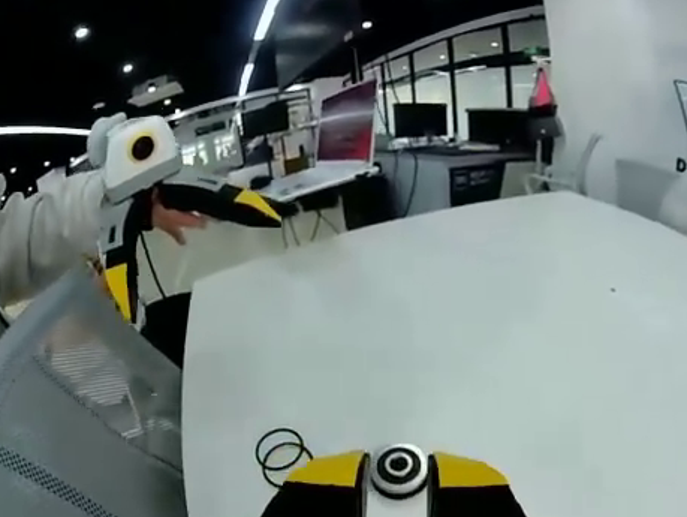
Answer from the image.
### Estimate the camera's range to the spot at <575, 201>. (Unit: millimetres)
approximately 782 mm

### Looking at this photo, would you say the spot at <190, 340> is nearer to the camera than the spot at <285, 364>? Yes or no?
no

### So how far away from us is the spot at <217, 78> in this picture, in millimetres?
approximately 3791 mm

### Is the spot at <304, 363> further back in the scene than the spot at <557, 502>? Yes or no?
yes

